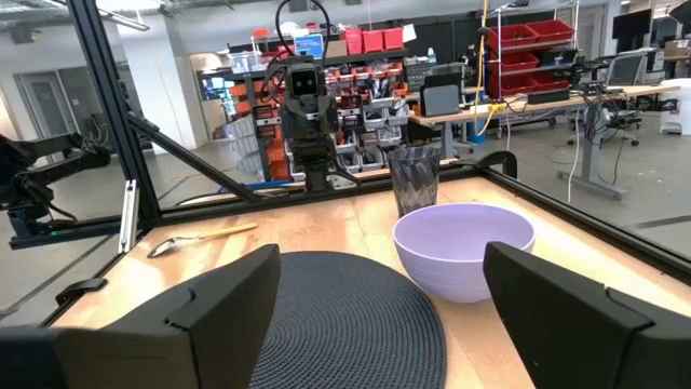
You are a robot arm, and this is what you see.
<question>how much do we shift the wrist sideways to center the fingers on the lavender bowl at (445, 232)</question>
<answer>It comes to 11.4 cm right.</answer>
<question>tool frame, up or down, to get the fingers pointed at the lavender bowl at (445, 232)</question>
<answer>The gripper should go down.</answer>
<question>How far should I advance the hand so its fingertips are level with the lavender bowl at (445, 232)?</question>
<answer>Roughly 30.6 cm.</answer>
